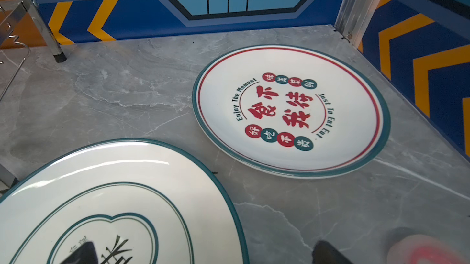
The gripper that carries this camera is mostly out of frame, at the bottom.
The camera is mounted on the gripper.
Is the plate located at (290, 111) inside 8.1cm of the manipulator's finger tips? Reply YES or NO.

NO.

